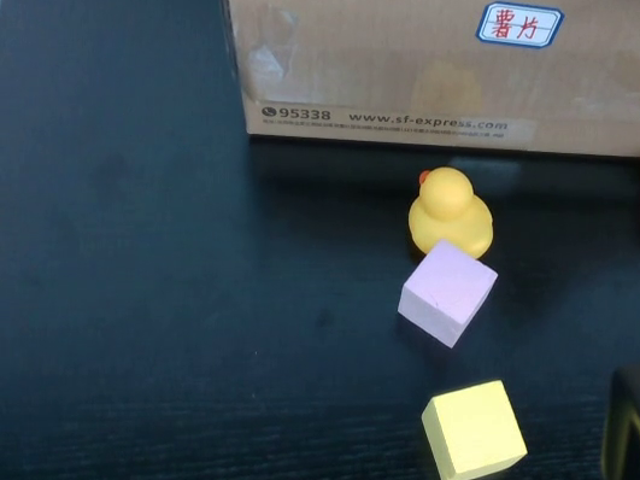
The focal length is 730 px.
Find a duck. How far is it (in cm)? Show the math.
Pixel: (448, 212)
Edge pixels: (412, 207), (491, 216)
Span in the image = √((491 - 412)² + (216 - 207)²) = 80 px
True span ≈ 4.7 cm
Depth = focal length · true span / span in the image = 730 · 4.7 / 80 = 42.9 cm
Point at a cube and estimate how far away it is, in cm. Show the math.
Pixel: (470, 423)
Edge pixels: (431, 445), (515, 418)
Span in the image = √((515 - 431)² + (445 - 418)²) = 88 px
True span ≈ 4.4 cm
Depth = focal length · true span / span in the image = 730 · 4.4 / 88 = 36.5 cm
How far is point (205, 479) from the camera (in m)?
0.355
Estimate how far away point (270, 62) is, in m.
0.394
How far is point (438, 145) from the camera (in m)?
0.465
